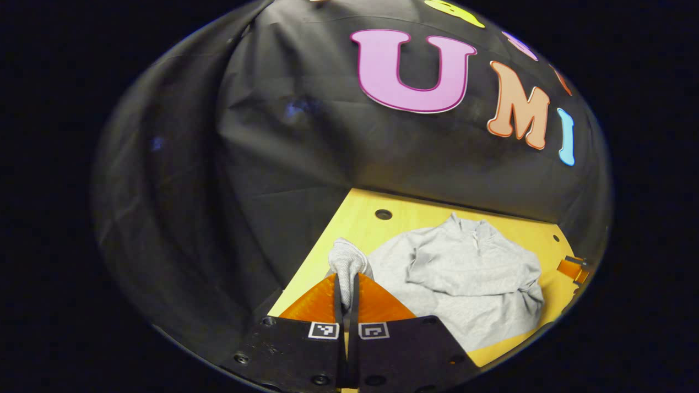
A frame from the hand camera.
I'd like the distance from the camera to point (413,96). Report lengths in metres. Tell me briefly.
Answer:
The camera's distance to point (413,96) comes out to 0.363 meters.
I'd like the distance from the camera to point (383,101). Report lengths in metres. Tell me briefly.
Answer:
The camera's distance to point (383,101) comes out to 0.391 meters.
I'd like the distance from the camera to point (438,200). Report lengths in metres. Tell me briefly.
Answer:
The camera's distance to point (438,200) comes out to 0.564 meters.
